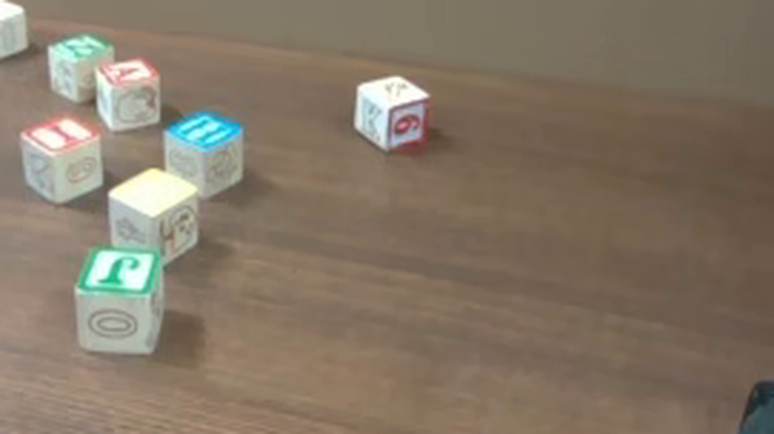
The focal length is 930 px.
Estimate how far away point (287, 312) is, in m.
0.39
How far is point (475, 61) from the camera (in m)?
0.62
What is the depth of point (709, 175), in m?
0.51
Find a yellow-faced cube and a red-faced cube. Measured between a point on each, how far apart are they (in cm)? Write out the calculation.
Yellow-faced cube: at (155, 201), depth ≈ 41.5 cm
Red-faced cube: at (389, 101), depth ≈ 51.7 cm
Gap in the image plane ≈ 12.3 cm
Depth gap = 51.7 - 41.5 = 10.2 cm
Total distance = sqrt(gap in the image plane^2 + depth gap^2) = sqrt(12.3^2 + 10.2^2) = 16.0 cm
